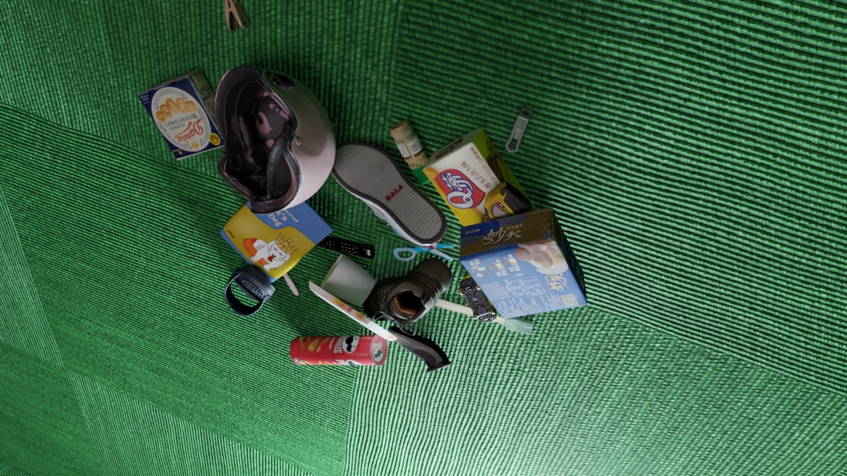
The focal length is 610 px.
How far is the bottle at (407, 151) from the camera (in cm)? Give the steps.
Edge pixels: (396, 124), (427, 181)
True size across the line of sight ≈ 11.3 cm
Size in the image = sqrt((427 - 396)^2 + (181 - 124)^2) = 65 px
Distance from the camera = focal length * true size / size in the image = 610 * 11.3 / 65 = 106.0 cm
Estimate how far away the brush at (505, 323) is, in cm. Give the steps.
Edge pixels: (435, 304), (532, 329)
True size across the line of sight ≈ 20.4 cm
Size in the image = sqrt((532 - 435)^2 + (329 - 304)^2) = 100 px
Distance from the camera = focal length * true size / size in the image = 610 * 20.4 / 100 = 124.4 cm
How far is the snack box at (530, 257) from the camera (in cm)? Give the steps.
Edge pixels: (468, 273), (572, 252)
True size across the line of sight ≈ 17.7 cm
Size in the image = sqrt((572 - 468)^2 + (273 - 252)^2) = 106 px
Distance from the camera = focal length * true size / size in the image = 610 * 17.7 / 106 = 101.9 cm
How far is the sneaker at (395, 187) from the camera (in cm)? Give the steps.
Edge pixels: (338, 148), (443, 236)
True size across the line of sight ≈ 24.9 cm
Size in the image = sqrt((443 - 338)^2 + (236 - 148)^2) = 137 px
Distance from the camera = focal length * true size / size in the image = 610 * 24.9 / 137 = 110.9 cm
